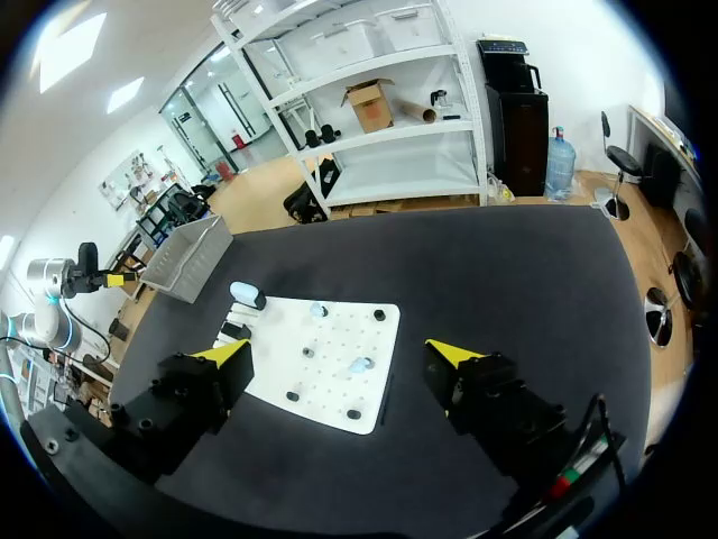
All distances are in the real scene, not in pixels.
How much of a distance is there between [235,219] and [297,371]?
9.144 feet

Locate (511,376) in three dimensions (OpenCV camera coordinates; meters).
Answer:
(0.061, 0.042, 0.064)

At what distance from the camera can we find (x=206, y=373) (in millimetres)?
69

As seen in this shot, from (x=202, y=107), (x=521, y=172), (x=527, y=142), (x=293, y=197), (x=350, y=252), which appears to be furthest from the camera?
(x=202, y=107)

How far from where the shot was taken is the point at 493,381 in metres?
0.06

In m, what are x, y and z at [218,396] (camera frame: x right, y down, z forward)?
(-0.050, 0.053, 0.073)

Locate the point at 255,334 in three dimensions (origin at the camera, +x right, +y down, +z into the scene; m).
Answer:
(-0.140, 0.112, 0.340)

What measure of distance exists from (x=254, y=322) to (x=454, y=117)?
1.33m

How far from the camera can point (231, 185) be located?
12.421 ft

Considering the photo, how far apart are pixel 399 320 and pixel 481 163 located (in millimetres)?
1239

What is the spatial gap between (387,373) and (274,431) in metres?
0.16

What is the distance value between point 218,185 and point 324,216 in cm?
362.4

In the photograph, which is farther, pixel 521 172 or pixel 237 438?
pixel 521 172

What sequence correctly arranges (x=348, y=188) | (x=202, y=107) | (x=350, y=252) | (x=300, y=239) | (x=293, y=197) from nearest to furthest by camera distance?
(x=350, y=252), (x=300, y=239), (x=348, y=188), (x=293, y=197), (x=202, y=107)

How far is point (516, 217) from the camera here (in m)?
0.30

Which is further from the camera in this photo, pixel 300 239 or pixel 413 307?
pixel 300 239

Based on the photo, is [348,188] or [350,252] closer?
[350,252]

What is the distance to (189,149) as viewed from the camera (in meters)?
3.31

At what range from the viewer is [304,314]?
33.1 centimetres

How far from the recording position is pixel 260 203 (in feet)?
8.67

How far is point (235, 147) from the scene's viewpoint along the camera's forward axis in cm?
378.4

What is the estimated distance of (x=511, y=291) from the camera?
23.8 centimetres

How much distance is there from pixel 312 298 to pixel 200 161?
434.3 centimetres
